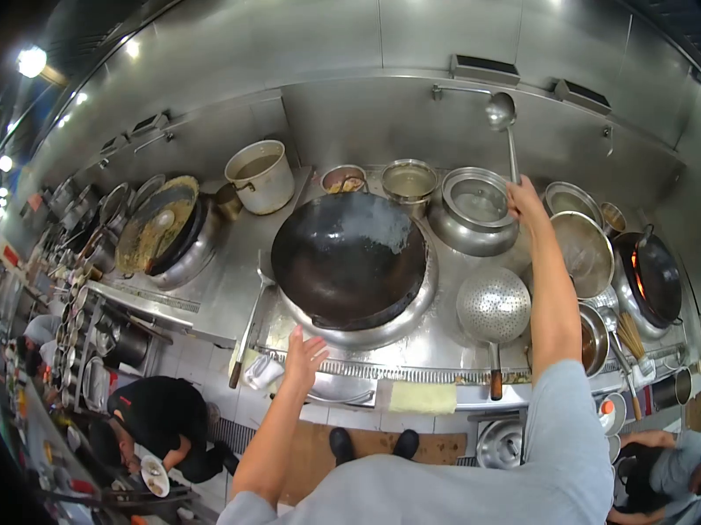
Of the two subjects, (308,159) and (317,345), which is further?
(308,159)

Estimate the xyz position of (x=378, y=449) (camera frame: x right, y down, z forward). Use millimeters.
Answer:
(134, 1068, 1258)

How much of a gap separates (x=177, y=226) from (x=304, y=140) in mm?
751

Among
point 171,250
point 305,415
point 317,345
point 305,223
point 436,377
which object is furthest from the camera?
point 305,415

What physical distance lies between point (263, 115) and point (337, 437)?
173.5 centimetres

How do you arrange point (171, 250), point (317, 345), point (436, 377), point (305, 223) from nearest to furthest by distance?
point (317, 345)
point (436, 377)
point (305, 223)
point (171, 250)

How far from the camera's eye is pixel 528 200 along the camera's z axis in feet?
1.394

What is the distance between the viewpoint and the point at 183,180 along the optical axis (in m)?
1.201

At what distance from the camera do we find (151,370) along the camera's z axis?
5.642 ft

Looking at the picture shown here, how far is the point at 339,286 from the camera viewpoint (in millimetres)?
793

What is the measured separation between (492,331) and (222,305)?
96.2 cm

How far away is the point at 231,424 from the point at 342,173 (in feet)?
5.748

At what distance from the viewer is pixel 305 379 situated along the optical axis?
0.521 meters

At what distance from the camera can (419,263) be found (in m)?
0.792

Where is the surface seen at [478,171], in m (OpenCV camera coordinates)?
(0.515, -0.377, 0.965)

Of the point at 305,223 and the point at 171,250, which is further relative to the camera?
the point at 171,250

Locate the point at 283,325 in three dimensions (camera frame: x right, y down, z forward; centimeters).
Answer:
(-24.5, 22.5, 93.4)

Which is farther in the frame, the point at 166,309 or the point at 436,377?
the point at 166,309

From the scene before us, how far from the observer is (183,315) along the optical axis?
0.957m

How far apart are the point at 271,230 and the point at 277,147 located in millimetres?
391

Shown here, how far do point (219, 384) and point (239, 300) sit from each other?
111.6 cm

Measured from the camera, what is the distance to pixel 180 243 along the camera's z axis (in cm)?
103.7

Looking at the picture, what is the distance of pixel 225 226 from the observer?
120.0 centimetres
